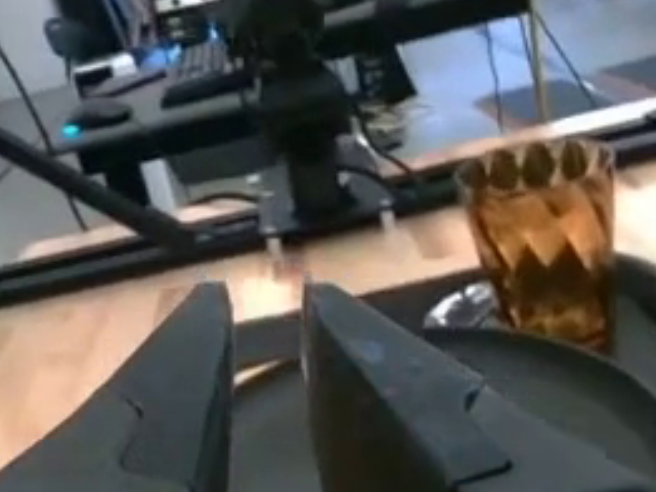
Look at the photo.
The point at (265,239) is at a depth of 0.796 meters.
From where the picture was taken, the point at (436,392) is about 0.077 meters away.
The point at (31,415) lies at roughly 0.589 meters from the camera.
